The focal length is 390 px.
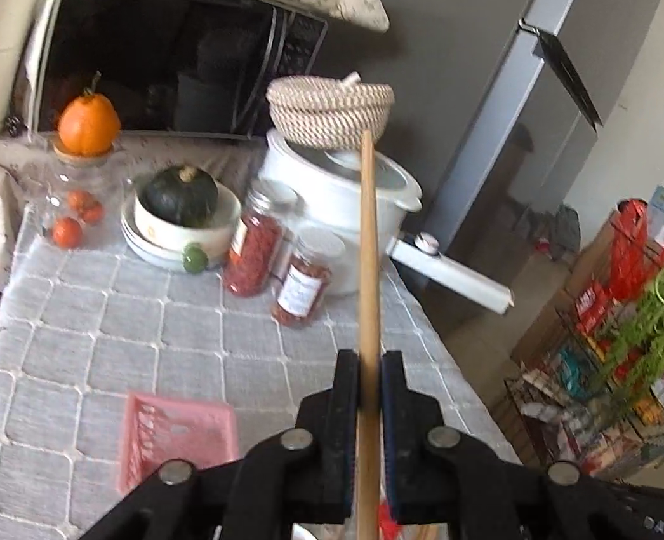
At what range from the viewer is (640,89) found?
1843mm

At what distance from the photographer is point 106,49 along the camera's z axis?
1.286 ft

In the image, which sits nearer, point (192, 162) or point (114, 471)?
point (114, 471)

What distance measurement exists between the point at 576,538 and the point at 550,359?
28.39 inches

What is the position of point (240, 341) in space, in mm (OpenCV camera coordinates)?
(-105, 81, 436)

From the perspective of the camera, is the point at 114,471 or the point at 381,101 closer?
the point at 114,471

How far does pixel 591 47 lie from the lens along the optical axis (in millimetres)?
588

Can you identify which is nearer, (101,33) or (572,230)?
(101,33)

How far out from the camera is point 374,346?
5.02 inches

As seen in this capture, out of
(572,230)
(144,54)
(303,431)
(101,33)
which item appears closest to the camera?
(303,431)

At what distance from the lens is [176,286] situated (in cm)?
46.3

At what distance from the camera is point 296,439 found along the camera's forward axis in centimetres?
7.8

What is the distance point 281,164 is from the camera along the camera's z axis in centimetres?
47.7

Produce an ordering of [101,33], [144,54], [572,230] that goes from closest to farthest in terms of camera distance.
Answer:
[101,33]
[144,54]
[572,230]

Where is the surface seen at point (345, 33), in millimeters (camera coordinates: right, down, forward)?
(20, -529, 764)

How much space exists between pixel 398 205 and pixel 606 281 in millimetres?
389

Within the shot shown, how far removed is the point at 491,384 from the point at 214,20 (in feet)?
3.559

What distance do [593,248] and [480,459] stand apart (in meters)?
1.156

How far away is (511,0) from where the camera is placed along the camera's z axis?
506 mm

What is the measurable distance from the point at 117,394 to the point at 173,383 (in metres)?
0.060

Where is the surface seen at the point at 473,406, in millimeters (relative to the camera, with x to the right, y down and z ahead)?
(185, 183, 471)

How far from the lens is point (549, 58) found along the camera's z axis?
0.517 metres

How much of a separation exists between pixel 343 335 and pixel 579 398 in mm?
409
